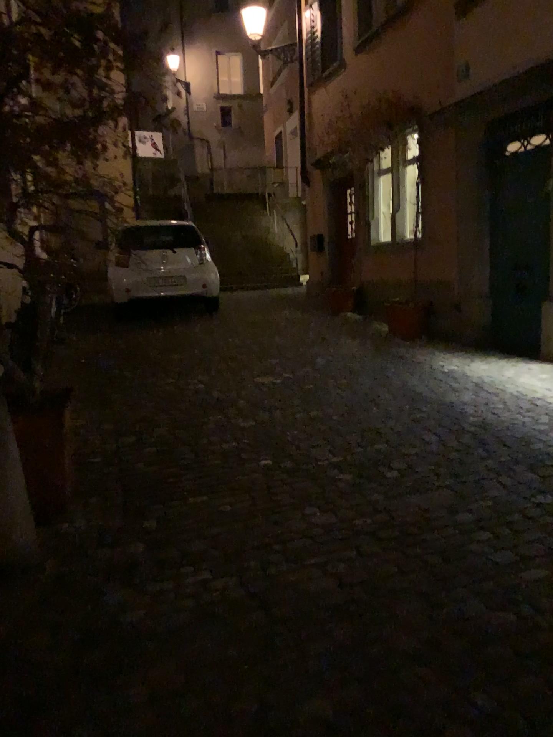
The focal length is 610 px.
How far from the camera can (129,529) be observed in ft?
9.50

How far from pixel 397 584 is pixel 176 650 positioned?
0.84 m

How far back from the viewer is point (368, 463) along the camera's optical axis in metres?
3.47

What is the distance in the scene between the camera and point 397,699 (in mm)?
1736

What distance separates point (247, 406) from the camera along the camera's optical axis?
15.2ft

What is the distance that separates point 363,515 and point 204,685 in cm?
123

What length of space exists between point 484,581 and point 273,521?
1.00m

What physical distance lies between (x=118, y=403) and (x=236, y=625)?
301 centimetres

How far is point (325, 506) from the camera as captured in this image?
9.82ft

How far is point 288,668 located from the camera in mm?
1896

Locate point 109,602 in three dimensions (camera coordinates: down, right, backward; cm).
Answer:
(92, -63, -232)

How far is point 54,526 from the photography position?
291 cm

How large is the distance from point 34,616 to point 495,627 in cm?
163

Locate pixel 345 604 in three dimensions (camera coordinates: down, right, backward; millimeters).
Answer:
(877, 252, -2195)

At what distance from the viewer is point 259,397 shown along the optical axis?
15.8ft

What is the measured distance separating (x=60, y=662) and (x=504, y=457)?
2.47m

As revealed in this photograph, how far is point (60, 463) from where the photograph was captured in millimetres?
2922

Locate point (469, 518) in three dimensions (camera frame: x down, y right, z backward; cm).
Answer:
(71, 88, -276)
